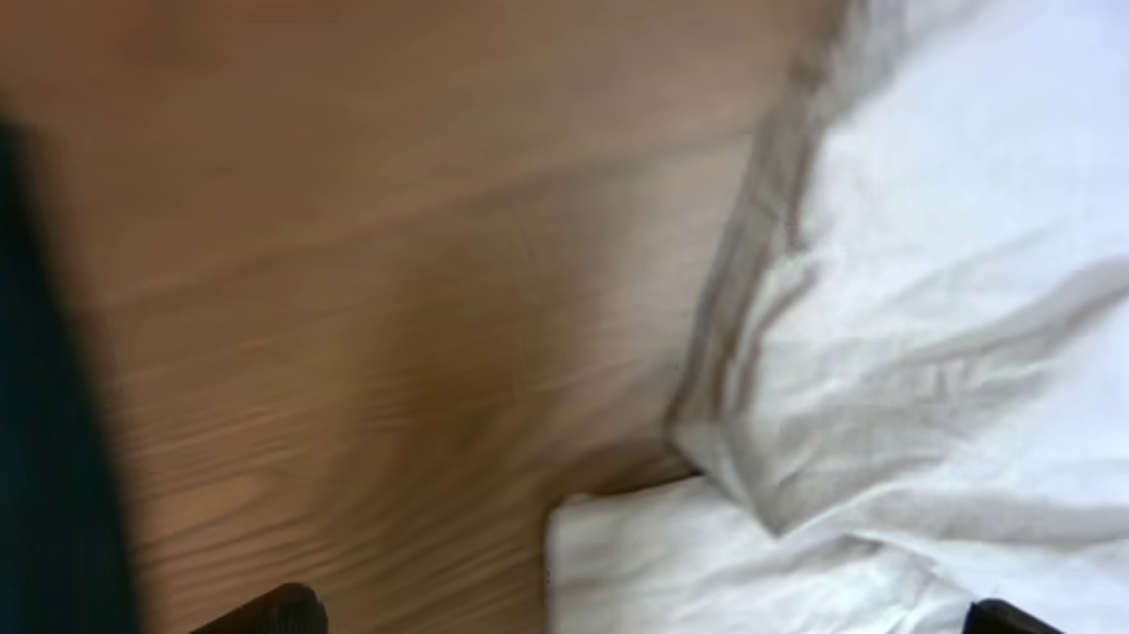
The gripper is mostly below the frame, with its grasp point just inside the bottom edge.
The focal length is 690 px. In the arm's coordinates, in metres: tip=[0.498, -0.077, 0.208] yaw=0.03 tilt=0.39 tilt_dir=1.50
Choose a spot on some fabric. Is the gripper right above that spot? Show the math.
Fabric: pixel (997, 403)
Spot straight below the gripper: (626, 423)
Gap right in the image ≈ 0.170 m
Gap up in the image ≈ 0.011 m
Image right, in the arm's axes = (cos(yaw), sin(yaw)) = (cos(0.03), sin(0.03)) = (1.000, 0.030)
Image up, in the arm's axes = (-sin(yaw), cos(yaw)) = (-0.030, 1.000)
Move = gap right × image right + gap up × image up = 0.170 × (1.000, 0.030) + 0.011 × (-0.030, 1.000) = (0.170, 0.016) m
Target = tip + move = (0.498, -0.077) + (0.170, 0.016) = (0.668, -0.061) m
Distance to move = √(0.170² + 0.016²) = 0.171 m
Lined up (within 0.02 m)? 0.171 ≥ 0.02, so no
